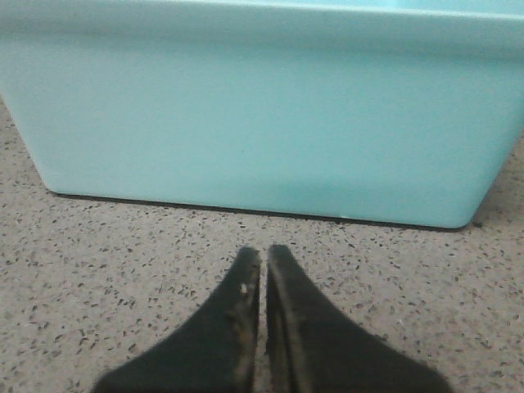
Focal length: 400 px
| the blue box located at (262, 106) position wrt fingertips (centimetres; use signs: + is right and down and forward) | 0.1, -4.2, 6.9 |
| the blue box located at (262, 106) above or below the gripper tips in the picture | above |
